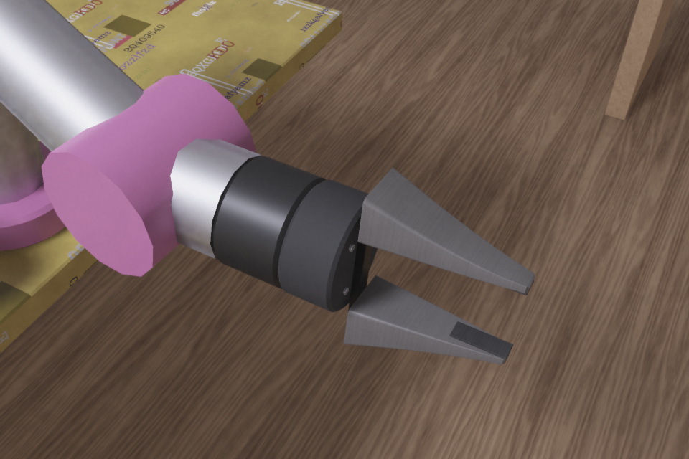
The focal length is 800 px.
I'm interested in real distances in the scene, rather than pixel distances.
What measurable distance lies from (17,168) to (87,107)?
0.219 metres

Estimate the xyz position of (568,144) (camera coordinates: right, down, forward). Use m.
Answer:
(0.577, -0.219, 2.050)

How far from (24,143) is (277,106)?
4.881 feet

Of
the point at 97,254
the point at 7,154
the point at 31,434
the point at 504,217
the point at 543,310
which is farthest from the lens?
the point at 504,217

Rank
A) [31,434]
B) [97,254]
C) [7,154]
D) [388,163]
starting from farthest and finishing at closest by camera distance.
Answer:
[388,163]
[31,434]
[7,154]
[97,254]

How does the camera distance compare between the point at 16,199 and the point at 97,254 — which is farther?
the point at 16,199

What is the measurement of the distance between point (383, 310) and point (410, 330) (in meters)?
0.021

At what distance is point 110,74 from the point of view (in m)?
0.521

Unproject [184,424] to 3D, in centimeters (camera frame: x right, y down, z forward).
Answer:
(-28.7, 35.2, 143.4)

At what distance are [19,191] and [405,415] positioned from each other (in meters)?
0.935

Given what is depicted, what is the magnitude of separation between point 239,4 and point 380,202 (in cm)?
68.0

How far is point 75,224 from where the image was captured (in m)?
0.520

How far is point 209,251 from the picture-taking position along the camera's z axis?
490mm

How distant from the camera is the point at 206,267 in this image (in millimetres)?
1714

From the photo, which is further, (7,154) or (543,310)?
(543,310)

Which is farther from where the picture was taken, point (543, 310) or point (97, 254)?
point (543, 310)

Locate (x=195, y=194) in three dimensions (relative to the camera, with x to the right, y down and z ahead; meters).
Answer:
(-0.089, -0.021, 0.477)

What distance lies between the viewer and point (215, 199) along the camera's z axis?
1.549 feet

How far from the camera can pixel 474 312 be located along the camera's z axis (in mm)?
1638

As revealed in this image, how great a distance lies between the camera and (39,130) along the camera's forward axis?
0.520 meters

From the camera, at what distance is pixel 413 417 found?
57.28 inches

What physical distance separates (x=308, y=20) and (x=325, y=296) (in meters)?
0.630

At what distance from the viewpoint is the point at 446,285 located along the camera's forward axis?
66.52 inches
